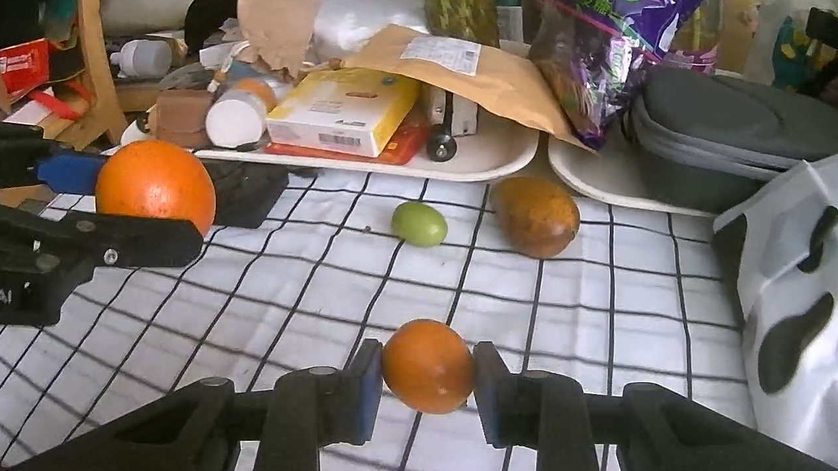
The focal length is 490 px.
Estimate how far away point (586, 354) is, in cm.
25.2
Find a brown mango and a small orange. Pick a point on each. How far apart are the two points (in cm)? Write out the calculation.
Brown mango: at (538, 216), depth ≈ 29.8 cm
Small orange: at (428, 368), depth ≈ 12.9 cm
Offset across the image ≈ 8.2 cm
Depth offset = 29.8 - 12.9 = 16.9 cm
Distance = √(offset across the image² + depth offset²) = √(8.2² + 16.9²) = 18.8 cm
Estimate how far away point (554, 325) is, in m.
0.270
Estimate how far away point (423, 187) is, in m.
0.374
